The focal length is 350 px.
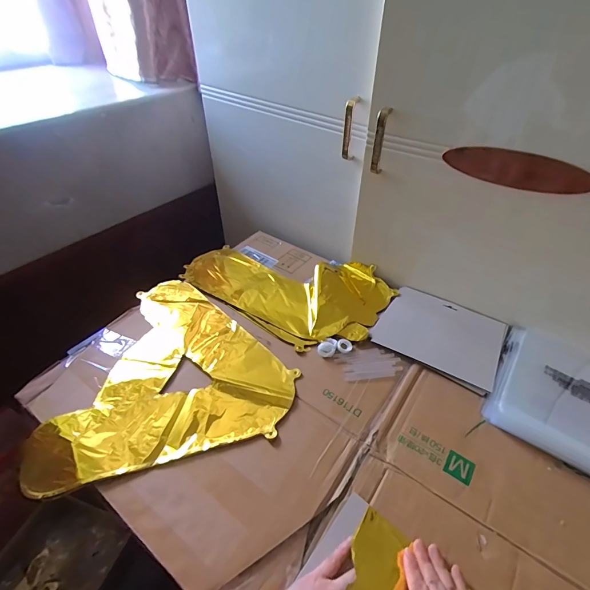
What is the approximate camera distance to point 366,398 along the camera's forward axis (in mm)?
531

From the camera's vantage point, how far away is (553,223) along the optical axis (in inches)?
23.10

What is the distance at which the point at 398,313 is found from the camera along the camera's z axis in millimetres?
659

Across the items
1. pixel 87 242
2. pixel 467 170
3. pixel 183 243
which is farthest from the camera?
pixel 183 243

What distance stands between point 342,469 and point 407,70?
599mm

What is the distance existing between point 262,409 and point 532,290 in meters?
0.51

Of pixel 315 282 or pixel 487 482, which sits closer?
pixel 487 482

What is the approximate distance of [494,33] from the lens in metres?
0.94

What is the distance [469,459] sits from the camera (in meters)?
0.47

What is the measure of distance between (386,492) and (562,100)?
113.4 centimetres

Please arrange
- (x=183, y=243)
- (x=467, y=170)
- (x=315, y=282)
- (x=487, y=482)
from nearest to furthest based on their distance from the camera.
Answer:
(x=487, y=482), (x=467, y=170), (x=315, y=282), (x=183, y=243)

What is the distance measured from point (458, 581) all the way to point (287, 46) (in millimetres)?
1395

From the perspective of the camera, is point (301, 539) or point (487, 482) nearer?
point (301, 539)

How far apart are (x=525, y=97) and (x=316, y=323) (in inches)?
37.48

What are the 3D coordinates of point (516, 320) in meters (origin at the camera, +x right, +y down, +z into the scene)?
(0.398, 0.046, 0.627)

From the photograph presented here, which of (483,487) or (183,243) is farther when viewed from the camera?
(183,243)

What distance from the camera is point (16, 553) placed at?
0.79m

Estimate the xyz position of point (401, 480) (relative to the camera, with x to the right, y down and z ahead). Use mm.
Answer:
(136, 237, 447)

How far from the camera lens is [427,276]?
698mm

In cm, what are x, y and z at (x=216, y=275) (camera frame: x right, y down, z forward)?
(-17.0, -4.1, 75.5)

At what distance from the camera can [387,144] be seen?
57.5 centimetres

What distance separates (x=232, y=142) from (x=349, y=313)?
2.203ft

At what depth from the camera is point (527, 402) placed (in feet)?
1.69
